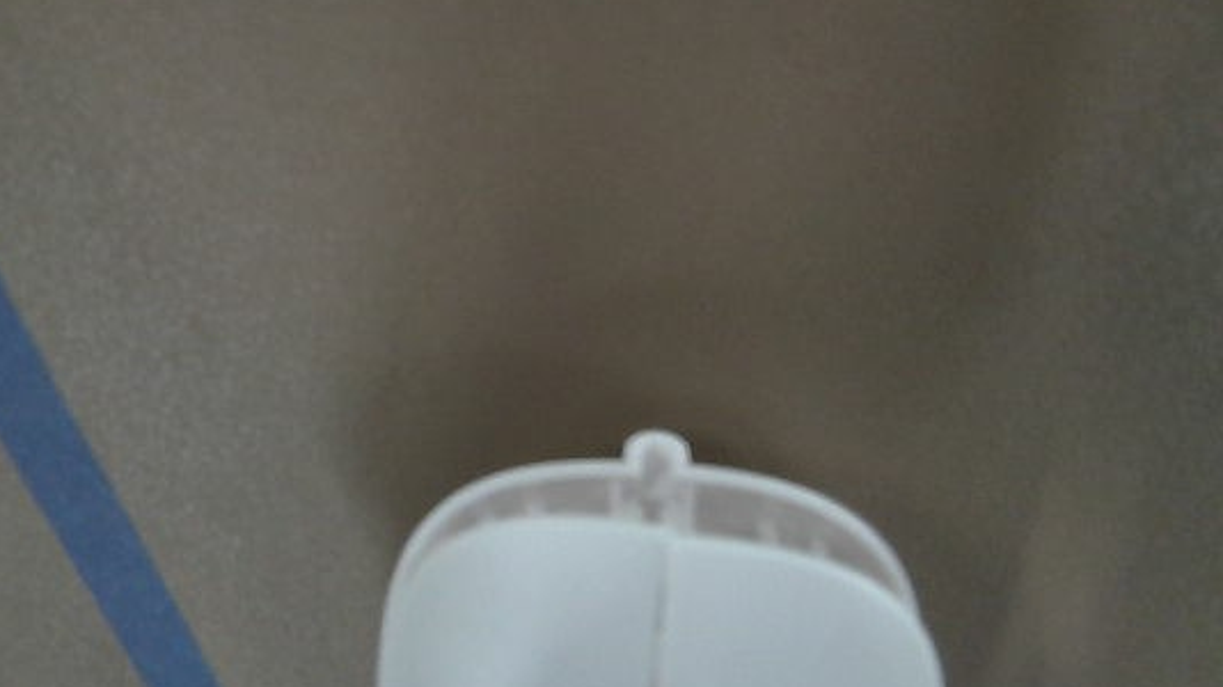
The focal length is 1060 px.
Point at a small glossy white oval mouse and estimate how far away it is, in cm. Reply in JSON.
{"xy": [660, 672], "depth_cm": 12.1}
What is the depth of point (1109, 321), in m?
0.11
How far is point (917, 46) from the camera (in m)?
0.10
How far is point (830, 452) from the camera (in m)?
0.12
